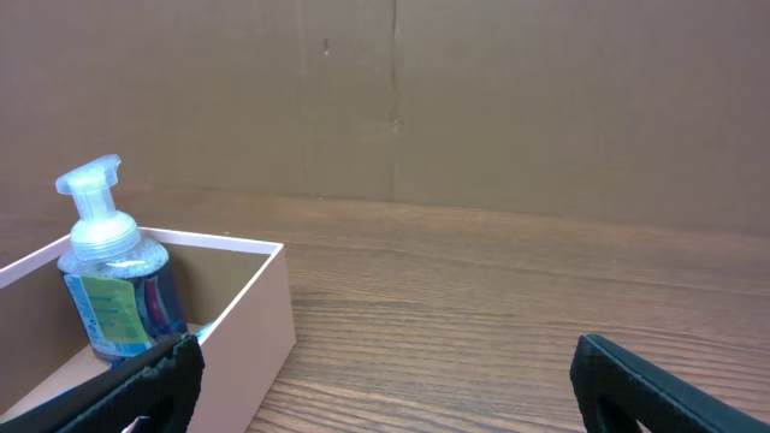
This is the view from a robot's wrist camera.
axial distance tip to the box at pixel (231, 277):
213 millimeters
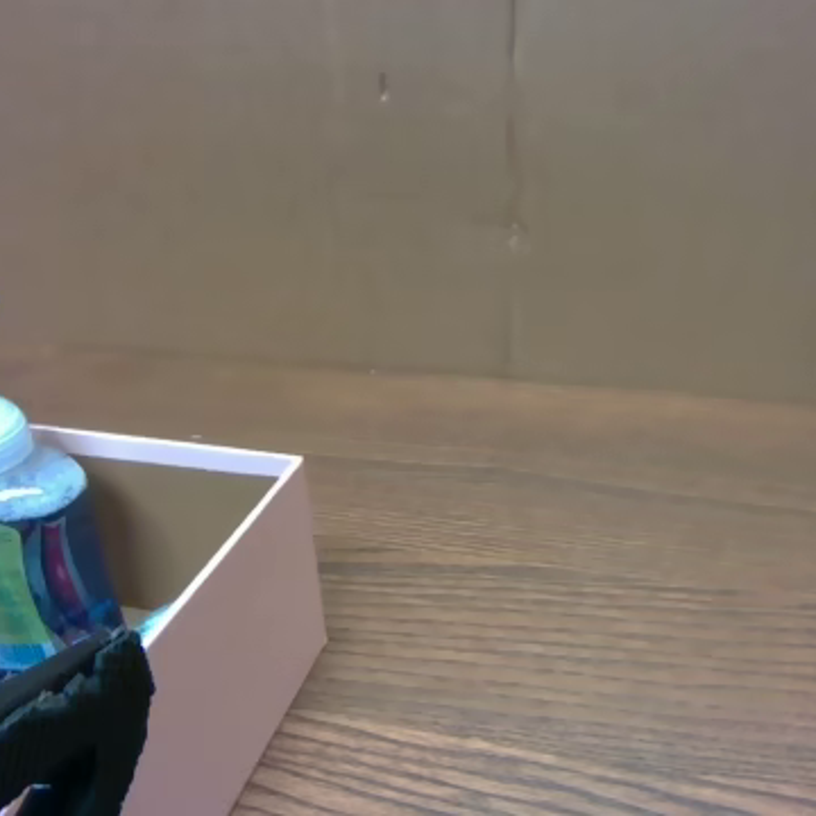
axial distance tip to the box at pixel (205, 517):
213 millimeters
